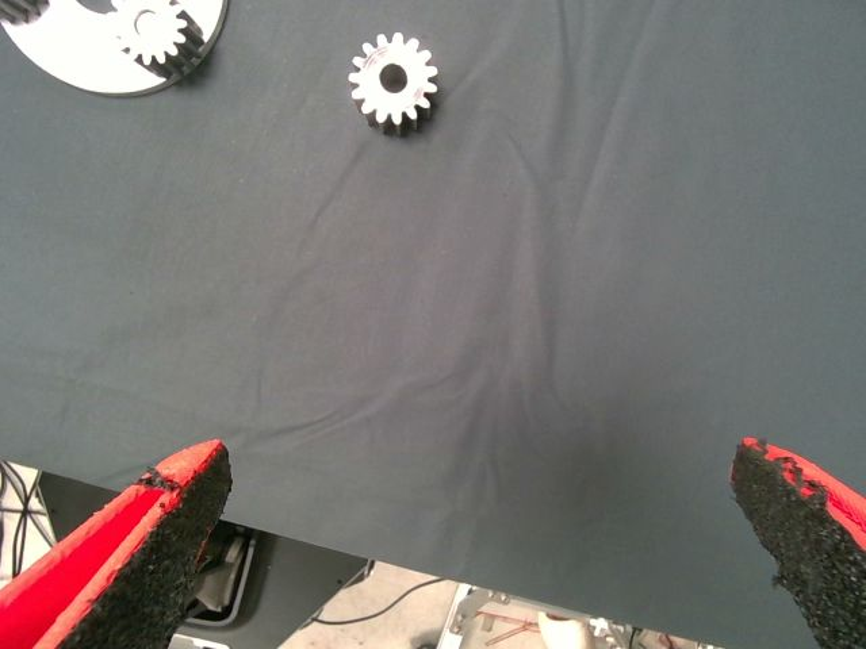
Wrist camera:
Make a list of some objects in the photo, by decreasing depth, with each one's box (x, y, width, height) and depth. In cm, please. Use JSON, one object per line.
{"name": "round metal plate", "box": [1, 0, 228, 96], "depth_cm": 31.3}
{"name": "silver metal gear", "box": [348, 32, 90, 103], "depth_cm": 31.1}
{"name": "silver metal gear", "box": [112, 0, 92, 78], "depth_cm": 29.4}

